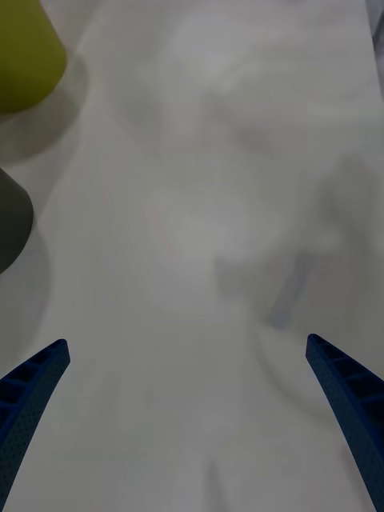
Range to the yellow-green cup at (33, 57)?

The depth is 436 millimetres.

